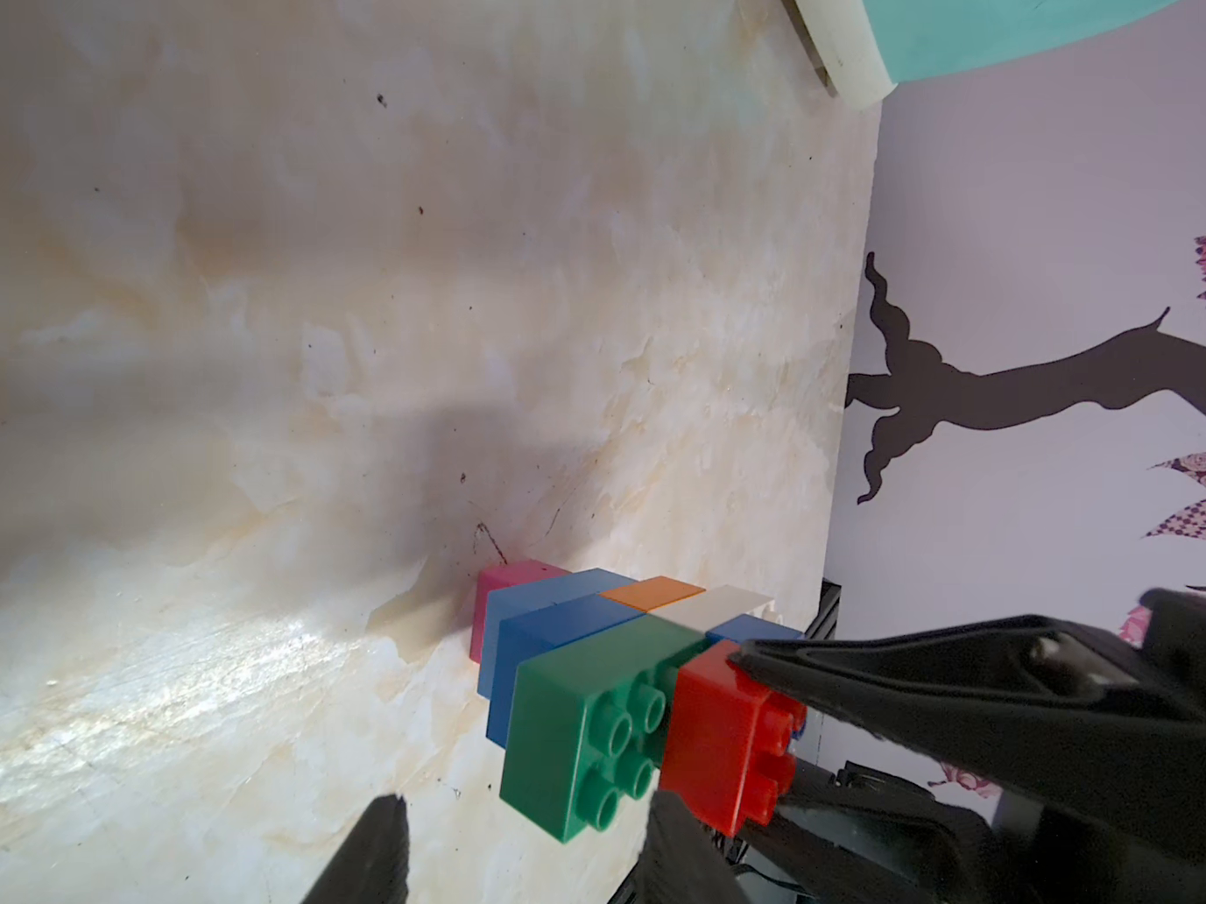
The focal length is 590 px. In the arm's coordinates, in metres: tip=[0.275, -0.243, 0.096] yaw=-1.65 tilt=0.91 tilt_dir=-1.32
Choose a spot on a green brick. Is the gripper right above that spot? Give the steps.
Green brick: at (592, 693)
Going straight down, the gripper lands at: (264, 672)
Gap right in the image ≈ 0.034 m
Gap up in the image ≈ 0.007 m (as if seen from straight overhead; perspective puts the point's pixel below the landing spot)
Image right, in the arm's axes = (cos(yaw), sin(yaw)) = (cos(-1.65), sin(-1.65)) = (-0.079, -0.997)
Image up, in the arm's axes = (-sin(yaw), cos(yaw)) = (0.997, -0.079)
Move = gap right * image right + gap up * image up = 0.034 * (-0.079, -0.997) + 0.007 * (0.997, -0.079) = (0.004, -0.034) m
Target = tip + move = (0.275, -0.243) + (0.004, -0.034) = (0.279, -0.277) m
Length of the move = sqrt(0.004^2 + (-0.034)^2) = 0.034 m
Lined up (within 0.02 m)? 0.034 >= 0.02, so no
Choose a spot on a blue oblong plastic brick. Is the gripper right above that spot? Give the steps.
Blue oblong plastic brick: at (568, 620)
Going straight down, the gripper lands at: (264, 672)
Gap right in the image ≈ 0.064 m
Gap up in the image ≈ 0.005 m
Image right, in the arm's axes = (cos(yaw), sin(yaw)) = (cos(-1.65), sin(-1.65)) = (-0.079, -0.997)
Image up, in the arm's axes = (-sin(yaw), cos(yaw)) = (0.997, -0.079)
Move = gap right * image right + gap up * image up = 0.064 * (-0.079, -0.997) + 0.005 * (0.997, -0.079) = (0.000, -0.064) m
Target = tip + move = (0.275, -0.243) + (0.000, -0.064) = (0.275, -0.307) m
Length of the move = sqrt(0.000^2 + (-0.064)^2) = 0.064 m
Lined up (within 0.02 m)? 0.064 >= 0.02, so no
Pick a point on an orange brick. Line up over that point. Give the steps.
Orange brick: at (645, 595)
Going straight down, the gripper lands at: (264, 672)
Gap right in the image ≈ 0.100 m
Gap up in the image ≈ 0.002 m
Image right, in the arm's axes = (cos(yaw), sin(yaw)) = (cos(-1.65), sin(-1.65)) = (-0.079, -0.997)
Image up, in the arm's axes = (-sin(yaw), cos(yaw)) = (0.997, -0.079)
Move = gap right * image right + gap up * image up = 0.100 * (-0.079, -0.997) + 0.002 * (0.997, -0.079) = (-0.006, -0.100) m
Target = tip + move = (0.275, -0.243) + (-0.006, -0.100) = (0.269, -0.343) m
Length of the move = sqrt((-0.006)^2 + (-0.100)^2) = 0.100 m
Lined up to begin with (within 0.02 m)? 0.100 >= 0.02, so no
